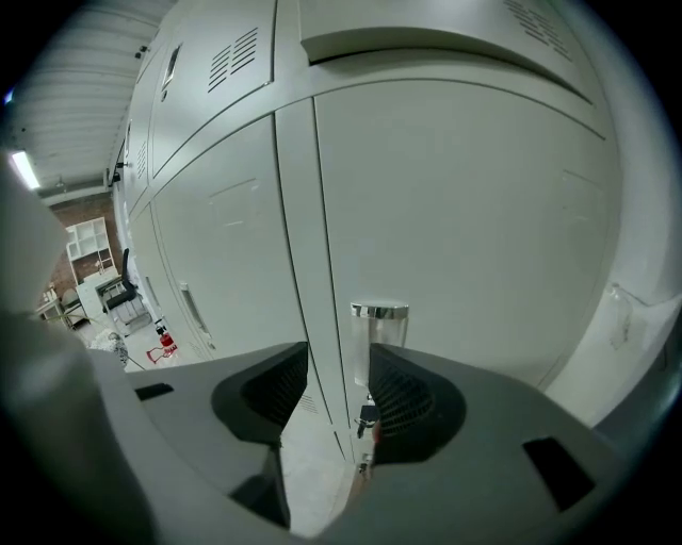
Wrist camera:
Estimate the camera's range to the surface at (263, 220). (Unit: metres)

0.121 metres

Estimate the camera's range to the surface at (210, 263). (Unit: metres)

0.159 metres

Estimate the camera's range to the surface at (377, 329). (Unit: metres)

0.129 metres

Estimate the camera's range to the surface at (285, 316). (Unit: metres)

0.152 metres

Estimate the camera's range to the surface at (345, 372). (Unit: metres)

0.160 metres

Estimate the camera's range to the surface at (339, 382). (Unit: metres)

0.170 metres

